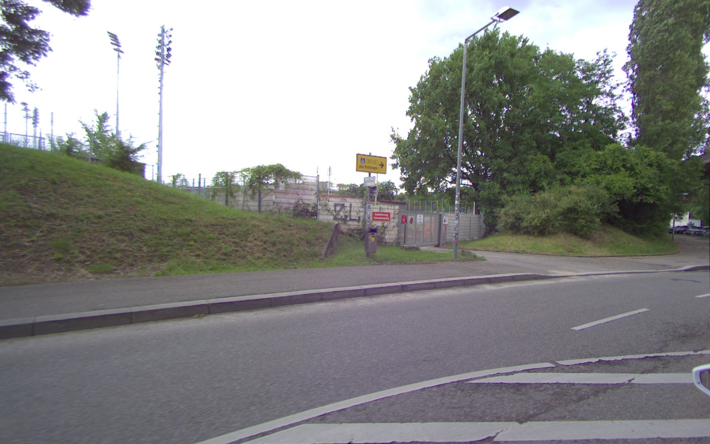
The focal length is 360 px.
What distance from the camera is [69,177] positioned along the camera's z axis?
11.3 meters

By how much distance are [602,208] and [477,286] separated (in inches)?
696

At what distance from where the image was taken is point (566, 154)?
2775 cm

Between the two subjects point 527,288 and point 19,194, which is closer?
point 527,288

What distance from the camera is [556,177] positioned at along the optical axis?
2758 centimetres

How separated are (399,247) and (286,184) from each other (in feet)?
17.6

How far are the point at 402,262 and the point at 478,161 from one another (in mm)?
19254

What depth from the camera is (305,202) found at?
50.5 ft

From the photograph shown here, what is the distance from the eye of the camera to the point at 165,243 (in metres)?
10.1

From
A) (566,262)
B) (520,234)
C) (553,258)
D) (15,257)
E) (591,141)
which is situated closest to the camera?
(15,257)

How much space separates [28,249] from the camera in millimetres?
8269

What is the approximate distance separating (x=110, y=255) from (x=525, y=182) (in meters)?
26.5

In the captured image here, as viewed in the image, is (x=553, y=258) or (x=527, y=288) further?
(x=553, y=258)

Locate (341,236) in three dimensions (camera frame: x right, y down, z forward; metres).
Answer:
(-0.69, 0.52, 15.74)

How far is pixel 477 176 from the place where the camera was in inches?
1164

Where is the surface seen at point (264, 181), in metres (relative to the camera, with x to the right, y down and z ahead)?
(-3.77, -1.70, 14.75)

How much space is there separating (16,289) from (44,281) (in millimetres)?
748

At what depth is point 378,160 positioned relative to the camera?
13079 millimetres

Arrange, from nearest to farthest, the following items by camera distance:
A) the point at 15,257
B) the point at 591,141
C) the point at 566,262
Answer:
the point at 15,257 < the point at 566,262 < the point at 591,141

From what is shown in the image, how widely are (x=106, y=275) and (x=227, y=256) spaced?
3025 millimetres

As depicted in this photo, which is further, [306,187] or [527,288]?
[306,187]

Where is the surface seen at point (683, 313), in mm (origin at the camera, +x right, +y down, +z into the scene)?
(6086, 1594, 6804)

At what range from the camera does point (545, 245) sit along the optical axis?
19.7m
